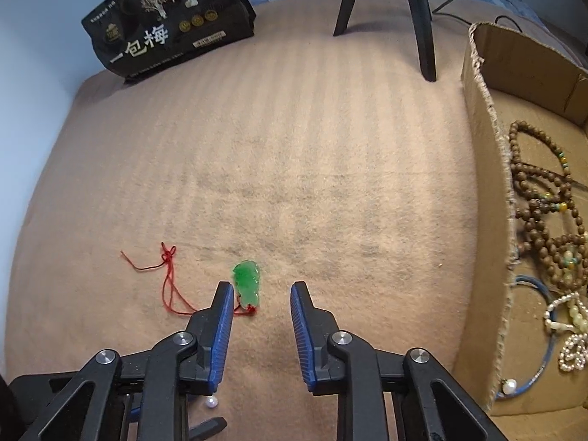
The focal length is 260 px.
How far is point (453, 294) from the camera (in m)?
0.111
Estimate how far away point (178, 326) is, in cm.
16.6
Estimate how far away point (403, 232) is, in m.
0.136
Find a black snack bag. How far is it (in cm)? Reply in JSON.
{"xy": [184, 9], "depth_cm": 23.9}
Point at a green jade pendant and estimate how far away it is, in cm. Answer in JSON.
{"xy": [247, 272], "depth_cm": 15.9}
